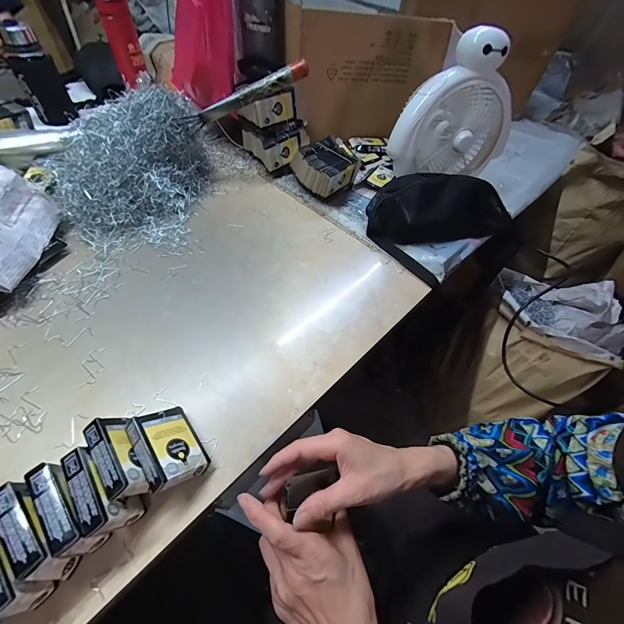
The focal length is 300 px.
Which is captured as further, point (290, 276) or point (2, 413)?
point (290, 276)

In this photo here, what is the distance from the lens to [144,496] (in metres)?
0.29

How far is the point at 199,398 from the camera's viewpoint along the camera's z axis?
36.3 cm

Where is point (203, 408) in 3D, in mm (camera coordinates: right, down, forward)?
(-129, 114, 357)

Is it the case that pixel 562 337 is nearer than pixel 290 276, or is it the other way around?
pixel 290 276

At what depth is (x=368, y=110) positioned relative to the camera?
762 millimetres

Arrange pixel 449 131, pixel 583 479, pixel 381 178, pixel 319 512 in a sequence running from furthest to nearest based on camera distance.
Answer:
pixel 381 178 > pixel 449 131 > pixel 583 479 > pixel 319 512

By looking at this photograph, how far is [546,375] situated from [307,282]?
2.209 feet

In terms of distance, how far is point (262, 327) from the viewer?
1.421 feet

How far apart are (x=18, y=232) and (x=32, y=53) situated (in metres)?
0.50

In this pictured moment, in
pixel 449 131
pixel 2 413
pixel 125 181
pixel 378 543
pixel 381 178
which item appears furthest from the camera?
pixel 381 178

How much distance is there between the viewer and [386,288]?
1.653 feet

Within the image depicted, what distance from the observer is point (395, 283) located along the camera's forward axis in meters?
0.51

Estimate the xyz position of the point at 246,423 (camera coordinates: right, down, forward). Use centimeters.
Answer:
(-7.6, 13.0, 34.9)

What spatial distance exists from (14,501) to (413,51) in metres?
0.99

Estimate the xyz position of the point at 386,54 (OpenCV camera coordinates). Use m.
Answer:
(0.166, -0.573, 0.669)

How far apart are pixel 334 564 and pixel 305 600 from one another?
34 mm

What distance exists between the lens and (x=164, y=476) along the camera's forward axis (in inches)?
10.63

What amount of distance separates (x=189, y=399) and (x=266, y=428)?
10.1 centimetres

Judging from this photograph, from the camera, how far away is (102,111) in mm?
477

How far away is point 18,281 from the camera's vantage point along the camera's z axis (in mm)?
402

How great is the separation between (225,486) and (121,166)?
0.51m

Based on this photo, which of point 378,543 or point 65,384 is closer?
point 65,384
